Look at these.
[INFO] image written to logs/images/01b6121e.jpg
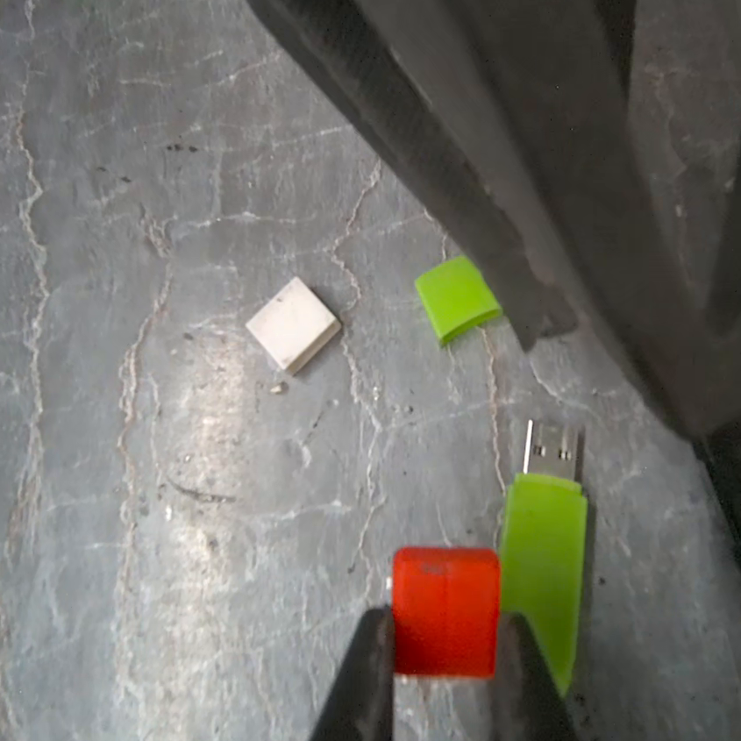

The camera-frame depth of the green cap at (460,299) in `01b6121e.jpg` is 15 centimeters.
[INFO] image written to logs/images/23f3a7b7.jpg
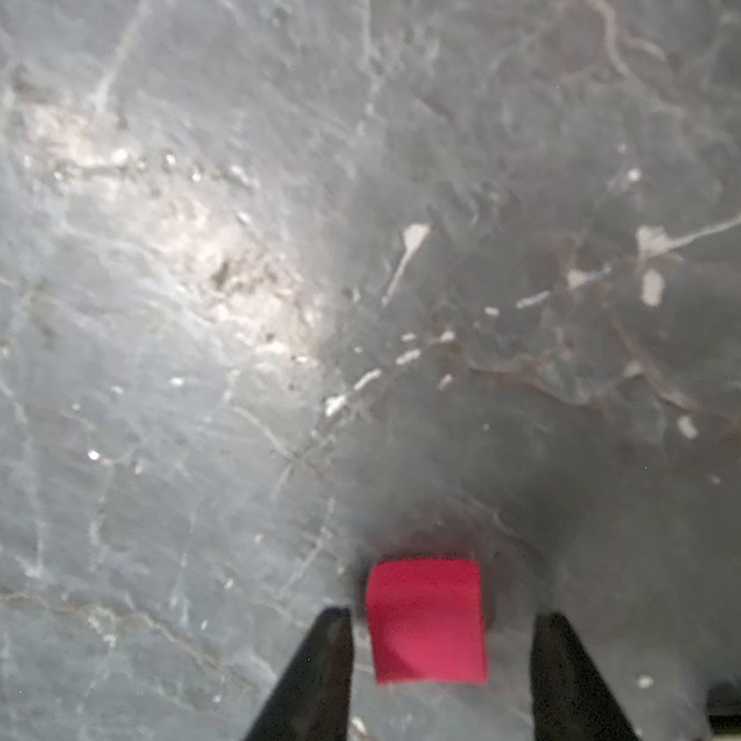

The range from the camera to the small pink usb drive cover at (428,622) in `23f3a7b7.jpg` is 9 centimeters.
